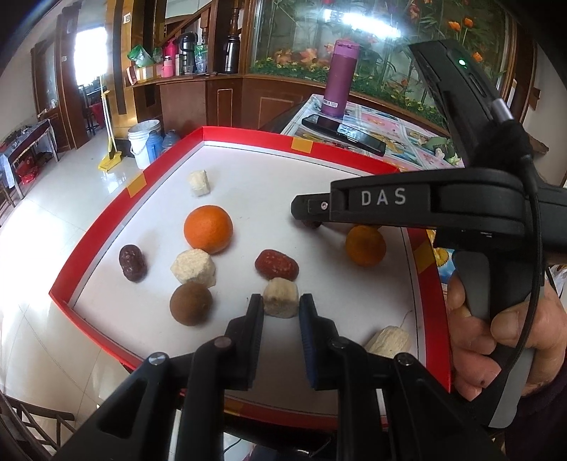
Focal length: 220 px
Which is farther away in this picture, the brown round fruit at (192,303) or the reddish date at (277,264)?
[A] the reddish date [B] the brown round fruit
[A]
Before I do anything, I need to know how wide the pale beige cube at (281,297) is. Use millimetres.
20 mm
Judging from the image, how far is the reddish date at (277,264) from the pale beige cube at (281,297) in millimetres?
24 mm
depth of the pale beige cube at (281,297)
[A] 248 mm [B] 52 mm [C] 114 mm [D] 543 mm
[C]
